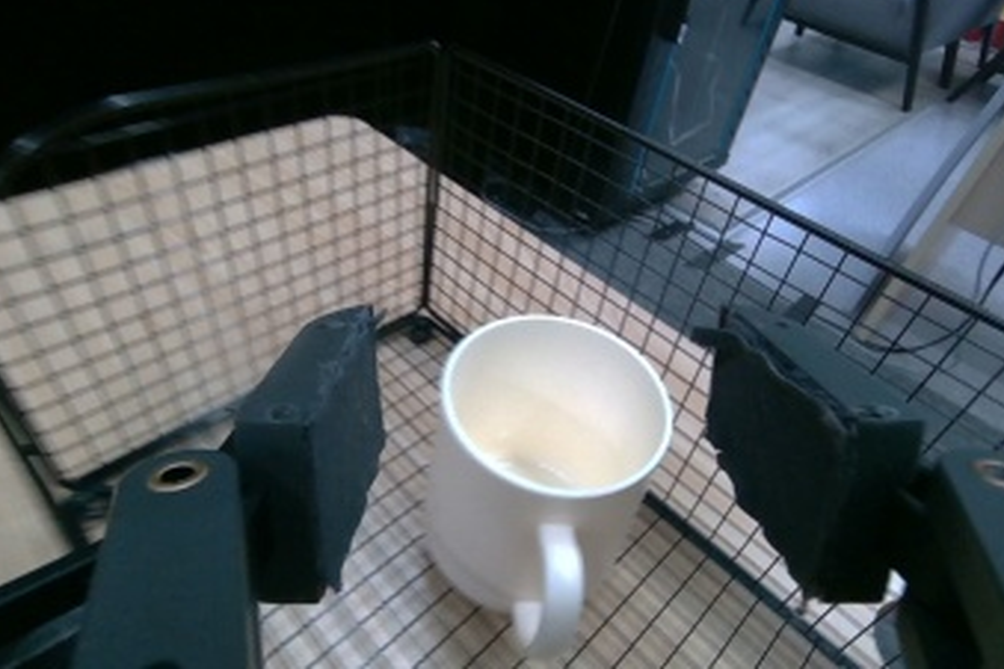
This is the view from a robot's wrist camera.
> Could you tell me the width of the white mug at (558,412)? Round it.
3 inches
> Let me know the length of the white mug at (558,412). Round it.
4 inches
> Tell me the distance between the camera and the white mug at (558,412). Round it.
11 inches
